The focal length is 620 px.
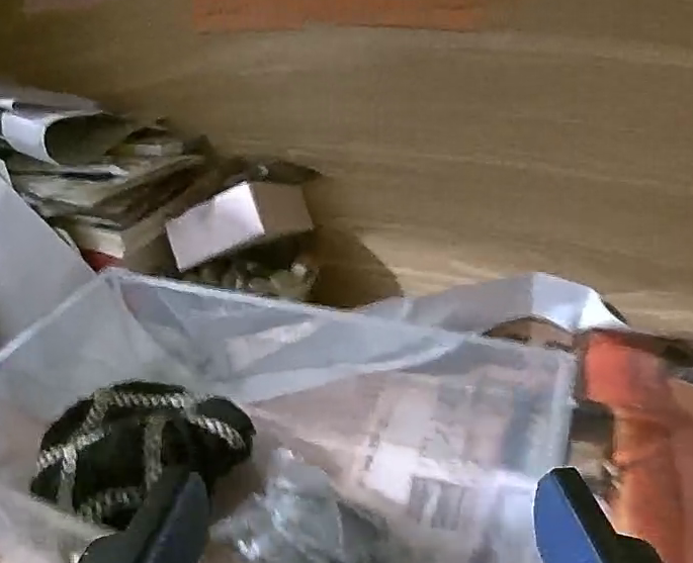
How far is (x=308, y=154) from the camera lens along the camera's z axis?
0.431 meters

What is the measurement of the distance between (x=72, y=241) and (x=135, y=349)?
0.086 m

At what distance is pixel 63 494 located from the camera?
250 mm

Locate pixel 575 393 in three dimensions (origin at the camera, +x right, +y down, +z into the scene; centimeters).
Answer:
(13.9, 6.7, 35.6)

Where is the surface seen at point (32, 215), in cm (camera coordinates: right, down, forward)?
(-20.7, -4.6, 37.4)

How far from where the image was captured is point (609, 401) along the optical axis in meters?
0.345

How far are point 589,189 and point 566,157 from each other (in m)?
0.025

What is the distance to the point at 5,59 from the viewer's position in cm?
49.7

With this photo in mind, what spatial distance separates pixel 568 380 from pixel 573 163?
165 millimetres

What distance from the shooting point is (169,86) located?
0.449m

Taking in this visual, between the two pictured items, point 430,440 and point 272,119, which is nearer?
point 430,440

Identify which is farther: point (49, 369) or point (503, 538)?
point (49, 369)

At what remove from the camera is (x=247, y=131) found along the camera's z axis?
441 mm

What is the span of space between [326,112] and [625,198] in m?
0.203

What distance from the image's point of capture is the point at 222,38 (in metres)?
0.415

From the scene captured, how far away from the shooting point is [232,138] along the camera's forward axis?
449mm

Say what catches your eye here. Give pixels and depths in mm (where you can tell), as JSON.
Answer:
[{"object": "wooden back panel", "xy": [689, 133], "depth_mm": 320}, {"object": "clear bag", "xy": [320, 538]}, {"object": "orange packet", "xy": [669, 437], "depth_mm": 308}, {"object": "clear plastic bin", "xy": [11, 467]}]

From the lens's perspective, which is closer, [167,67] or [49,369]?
[49,369]
